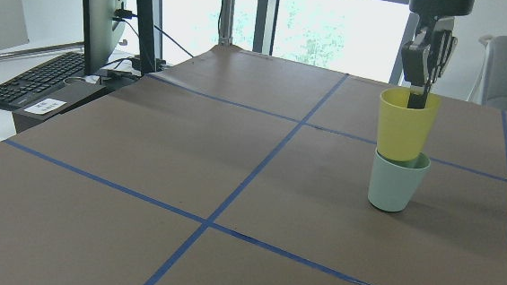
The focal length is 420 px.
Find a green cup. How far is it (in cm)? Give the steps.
Position in the image: (397, 181)
Endpoints: (370, 177), (419, 185)
Apparent span = √((419 - 370)² + (185 - 177)²) = 50 px
Physical span ≈ 6.9 cm
Depth = focal length · physical span / apparent span = 420 · 6.9 / 50 = 58.0 cm
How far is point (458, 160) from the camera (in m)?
0.786
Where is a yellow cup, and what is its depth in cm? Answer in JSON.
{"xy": [407, 125], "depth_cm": 54.8}
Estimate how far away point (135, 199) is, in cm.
59.9
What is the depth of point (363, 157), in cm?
76.4
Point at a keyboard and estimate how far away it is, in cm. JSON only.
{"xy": [32, 82], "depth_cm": 111.0}
